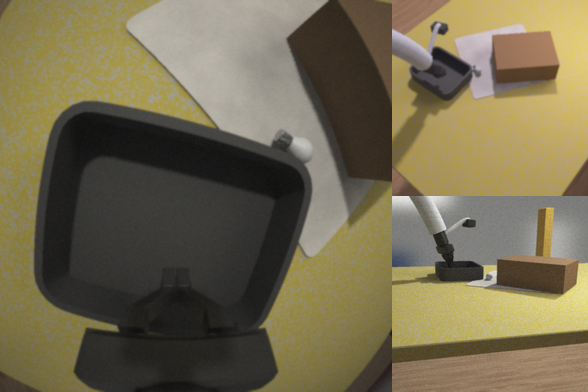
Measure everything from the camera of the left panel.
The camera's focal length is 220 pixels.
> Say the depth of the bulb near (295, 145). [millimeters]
The distance from the camera to the bulb near (295, 145) comes out to 164mm.
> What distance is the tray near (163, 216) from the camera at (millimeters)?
The depth of the tray near (163, 216) is 169mm.
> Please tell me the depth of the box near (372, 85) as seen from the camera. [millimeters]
Measured from the camera, the box near (372, 85) is 116mm away.
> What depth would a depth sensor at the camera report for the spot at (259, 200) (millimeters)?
The spot at (259, 200) has a depth from the camera of 181mm.
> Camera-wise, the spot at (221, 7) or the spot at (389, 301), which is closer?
Looking at the spot at (221, 7) and the spot at (389, 301), what sits nearer the lens is the spot at (221, 7).
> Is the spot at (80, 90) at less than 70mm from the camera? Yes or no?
No.
